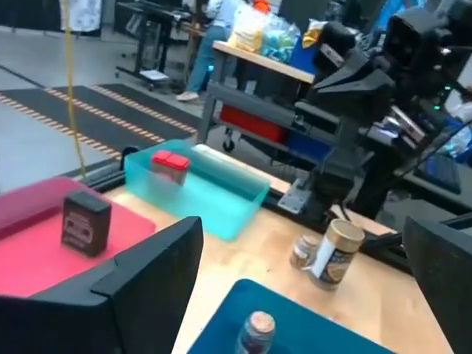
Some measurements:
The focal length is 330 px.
> How much is the width of the black box?
Options: 62 mm | 121 mm | 31 mm
62 mm
